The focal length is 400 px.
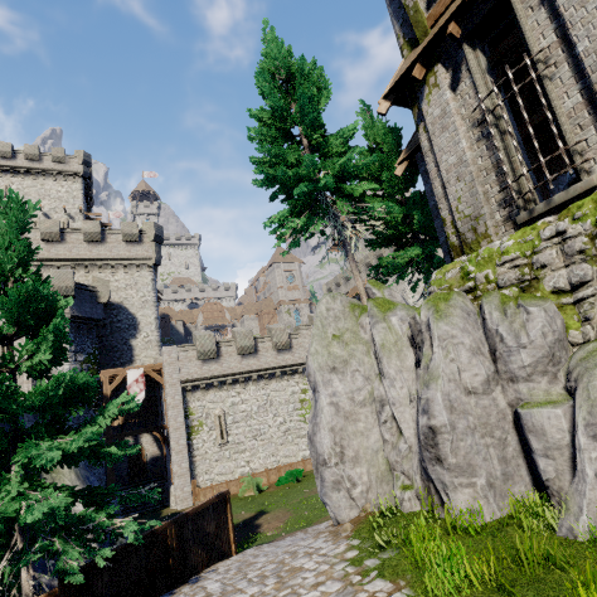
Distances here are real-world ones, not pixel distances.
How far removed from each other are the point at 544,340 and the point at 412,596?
4529 mm

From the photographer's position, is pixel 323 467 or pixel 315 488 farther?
pixel 315 488

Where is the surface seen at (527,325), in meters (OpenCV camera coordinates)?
(4.15, 0.49, 7.08)

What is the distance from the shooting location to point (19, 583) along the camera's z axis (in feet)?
32.6

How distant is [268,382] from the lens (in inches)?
1274

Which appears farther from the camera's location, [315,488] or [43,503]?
[315,488]

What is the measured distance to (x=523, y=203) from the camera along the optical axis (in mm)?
8747

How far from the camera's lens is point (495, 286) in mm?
8862

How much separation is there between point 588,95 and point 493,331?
4948 mm

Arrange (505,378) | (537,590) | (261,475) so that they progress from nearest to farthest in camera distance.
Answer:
(537,590) → (505,378) → (261,475)

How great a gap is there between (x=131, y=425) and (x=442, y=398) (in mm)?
31518

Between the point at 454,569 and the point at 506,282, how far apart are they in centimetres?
585

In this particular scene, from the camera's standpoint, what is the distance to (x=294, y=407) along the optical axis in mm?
32770

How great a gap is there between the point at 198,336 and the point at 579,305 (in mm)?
26418

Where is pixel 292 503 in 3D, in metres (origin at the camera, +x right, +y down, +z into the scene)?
(-0.25, 11.72, 23.43)

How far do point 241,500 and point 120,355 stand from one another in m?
16.0

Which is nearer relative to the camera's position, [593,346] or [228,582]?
[593,346]

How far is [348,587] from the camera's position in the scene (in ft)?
18.8

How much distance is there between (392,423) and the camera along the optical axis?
9482 mm

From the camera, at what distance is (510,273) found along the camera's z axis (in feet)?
28.0

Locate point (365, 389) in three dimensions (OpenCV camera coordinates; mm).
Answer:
(1828, 2431, 10730)

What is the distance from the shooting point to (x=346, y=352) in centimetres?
1165

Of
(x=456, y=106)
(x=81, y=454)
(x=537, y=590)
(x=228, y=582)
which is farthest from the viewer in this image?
(x=456, y=106)
